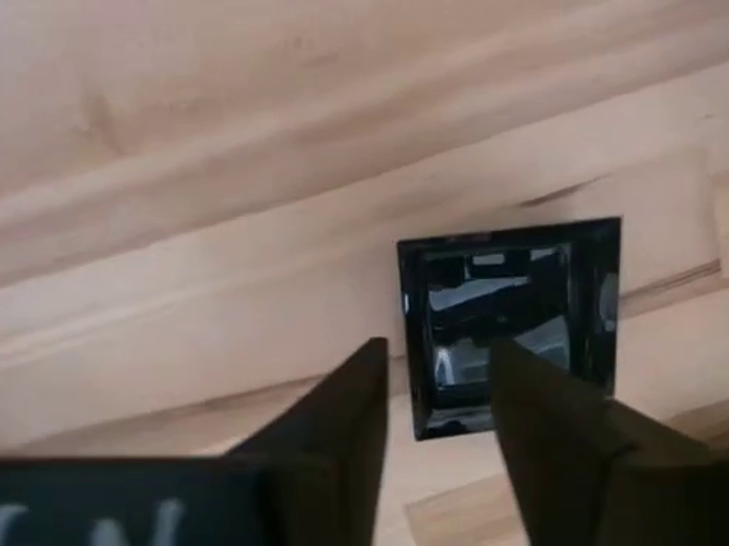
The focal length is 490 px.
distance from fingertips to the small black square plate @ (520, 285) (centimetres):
4
